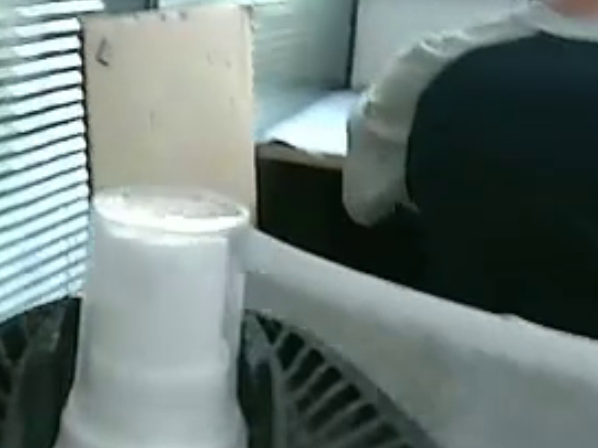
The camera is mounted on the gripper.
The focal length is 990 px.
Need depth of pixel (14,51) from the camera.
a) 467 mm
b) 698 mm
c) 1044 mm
c) 1044 mm
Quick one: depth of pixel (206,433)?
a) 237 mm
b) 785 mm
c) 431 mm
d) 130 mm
d) 130 mm
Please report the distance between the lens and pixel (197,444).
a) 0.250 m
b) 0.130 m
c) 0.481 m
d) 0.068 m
b) 0.130 m
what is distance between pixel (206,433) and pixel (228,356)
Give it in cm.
1.0 cm
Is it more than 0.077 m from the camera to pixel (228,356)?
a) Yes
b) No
a) Yes
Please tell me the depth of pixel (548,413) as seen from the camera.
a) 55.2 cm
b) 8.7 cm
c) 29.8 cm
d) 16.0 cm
a) 55.2 cm
